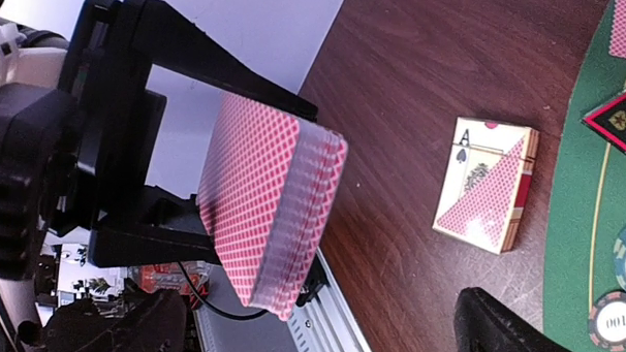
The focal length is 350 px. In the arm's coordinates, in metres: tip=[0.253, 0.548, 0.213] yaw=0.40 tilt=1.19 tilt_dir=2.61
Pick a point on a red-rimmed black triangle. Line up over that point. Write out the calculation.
Red-rimmed black triangle: at (615, 120)
Going straight down, the gripper lands at: (552, 266)
Offset right in the image ≈ 0.068 m
Offset up in the image ≈ 0.079 m
Image right, in the arm's axes = (cos(yaw), sin(yaw)) = (cos(0.40), sin(0.40)) = (0.921, 0.389)
Image up, in the arm's axes = (-sin(yaw), cos(yaw)) = (-0.389, 0.921)
Move = offset right × image right + offset up × image up = 0.068 × (0.921, 0.389) + 0.079 × (-0.389, 0.921) = (0.032, 0.099) m
New position = tip + move = (0.253, 0.548) + (0.032, 0.099) = (0.285, 0.647) m
Length of the move = √(0.032² + 0.099²) = 0.104 m
Lined up before moving (within 0.02 m)? 0.104 ≥ 0.02, so no
